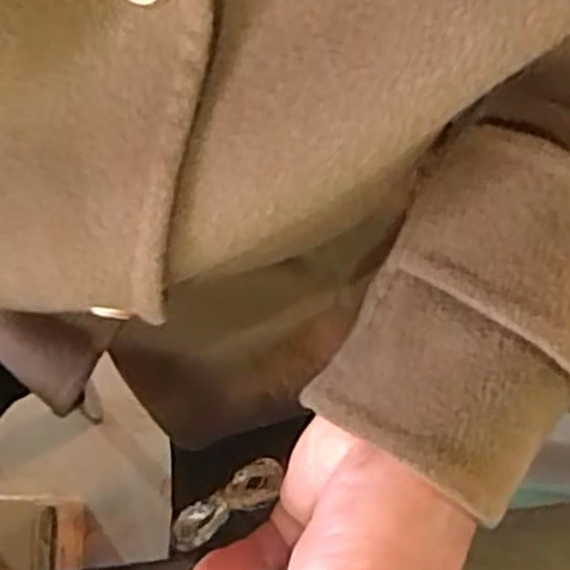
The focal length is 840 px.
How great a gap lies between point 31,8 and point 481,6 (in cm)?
10.2

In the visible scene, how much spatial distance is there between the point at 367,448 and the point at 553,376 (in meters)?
0.057

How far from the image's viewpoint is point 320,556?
0.243 m

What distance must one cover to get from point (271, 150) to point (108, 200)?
47 mm

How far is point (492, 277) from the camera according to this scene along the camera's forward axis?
0.249 m

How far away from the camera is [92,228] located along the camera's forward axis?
23.0 cm

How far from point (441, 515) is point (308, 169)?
0.353 feet

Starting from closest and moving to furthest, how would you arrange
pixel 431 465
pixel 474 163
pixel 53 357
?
pixel 431 465, pixel 474 163, pixel 53 357

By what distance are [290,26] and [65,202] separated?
7.6cm

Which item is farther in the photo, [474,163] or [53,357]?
[53,357]

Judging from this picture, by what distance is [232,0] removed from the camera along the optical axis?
0.209 m

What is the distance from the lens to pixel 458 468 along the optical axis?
0.233 meters

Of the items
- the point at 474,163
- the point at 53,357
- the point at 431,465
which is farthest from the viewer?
the point at 53,357

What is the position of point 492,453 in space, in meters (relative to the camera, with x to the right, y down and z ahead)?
(0.058, 0.048, 0.237)

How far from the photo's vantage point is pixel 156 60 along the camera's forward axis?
0.214 metres

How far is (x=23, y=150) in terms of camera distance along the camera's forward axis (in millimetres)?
231

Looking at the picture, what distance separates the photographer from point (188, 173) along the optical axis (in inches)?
8.74

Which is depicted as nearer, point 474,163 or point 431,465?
point 431,465

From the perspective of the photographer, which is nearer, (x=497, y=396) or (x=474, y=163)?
(x=497, y=396)

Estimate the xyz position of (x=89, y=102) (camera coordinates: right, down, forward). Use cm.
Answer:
(-5.2, -4.7, 22.5)

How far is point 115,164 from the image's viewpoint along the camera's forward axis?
0.225 metres

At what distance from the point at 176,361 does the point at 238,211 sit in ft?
0.652

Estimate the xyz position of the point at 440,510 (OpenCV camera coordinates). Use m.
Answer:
(0.045, 0.066, 0.241)
